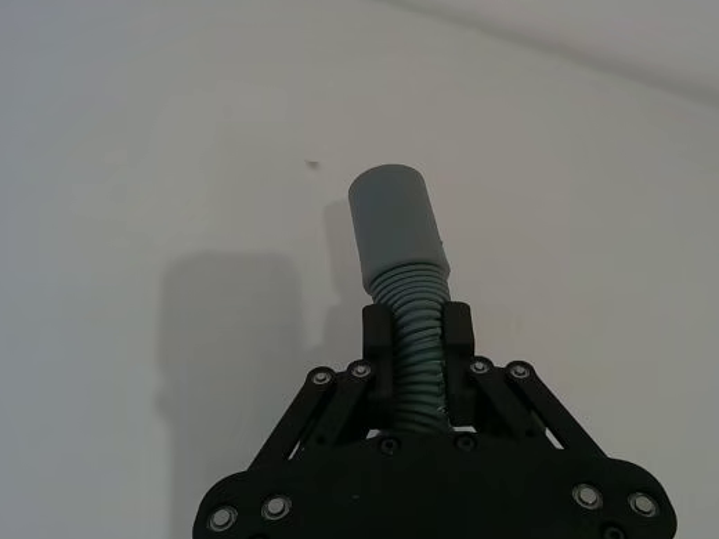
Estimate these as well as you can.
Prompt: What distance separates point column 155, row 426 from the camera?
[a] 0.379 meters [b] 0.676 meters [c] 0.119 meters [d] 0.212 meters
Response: [d]

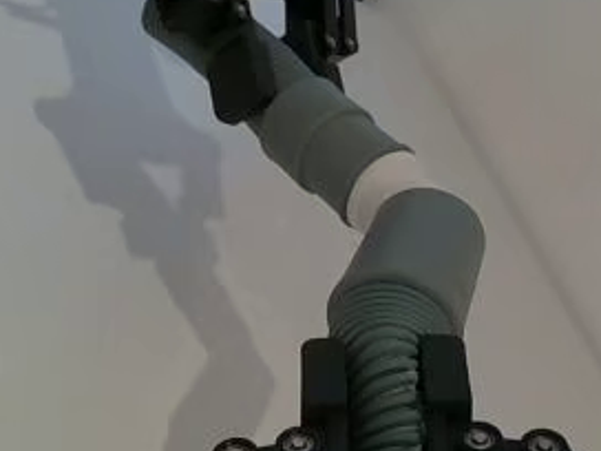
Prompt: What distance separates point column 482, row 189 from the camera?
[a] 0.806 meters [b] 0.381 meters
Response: [a]

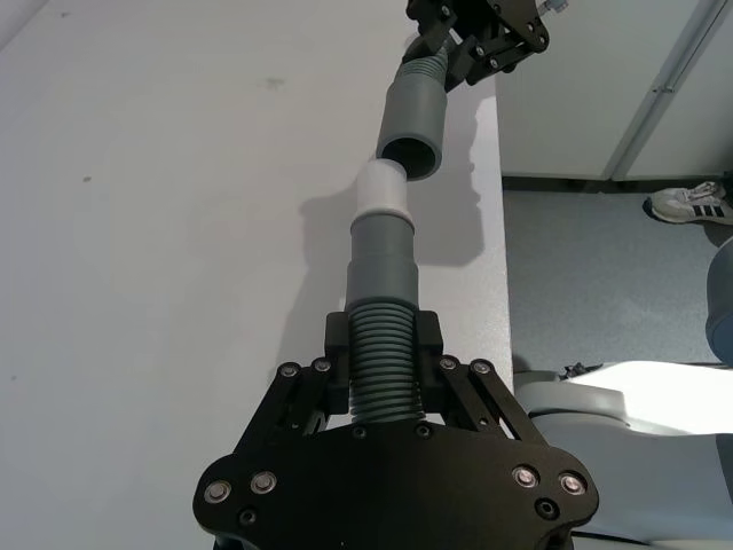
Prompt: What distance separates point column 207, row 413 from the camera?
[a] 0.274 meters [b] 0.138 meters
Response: [a]

